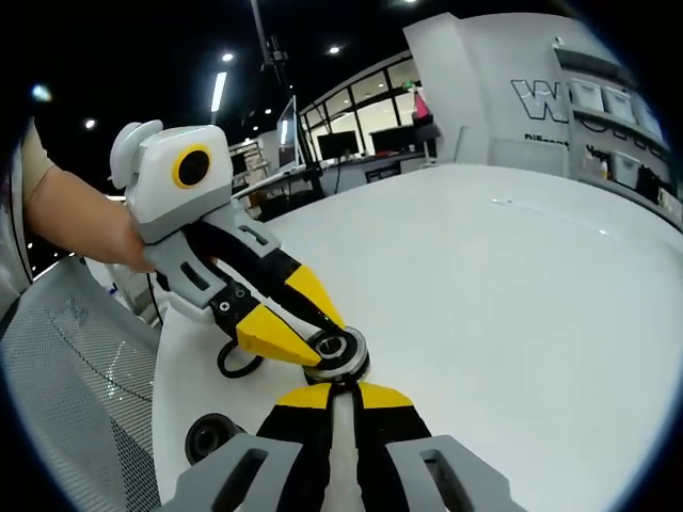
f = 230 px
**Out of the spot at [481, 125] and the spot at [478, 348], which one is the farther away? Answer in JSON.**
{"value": "spot at [481, 125]"}

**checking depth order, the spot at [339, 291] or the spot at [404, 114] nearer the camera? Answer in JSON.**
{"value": "spot at [339, 291]"}

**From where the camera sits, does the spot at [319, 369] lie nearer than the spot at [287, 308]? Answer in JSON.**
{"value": true}

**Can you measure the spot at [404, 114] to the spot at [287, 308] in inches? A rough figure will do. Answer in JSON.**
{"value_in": 144}

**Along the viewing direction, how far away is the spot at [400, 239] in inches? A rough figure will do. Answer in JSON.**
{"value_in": 11}

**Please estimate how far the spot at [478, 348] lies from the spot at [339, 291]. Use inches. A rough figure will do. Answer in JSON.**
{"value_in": 5}

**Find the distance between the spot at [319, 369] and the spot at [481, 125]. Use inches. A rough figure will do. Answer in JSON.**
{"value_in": 91}

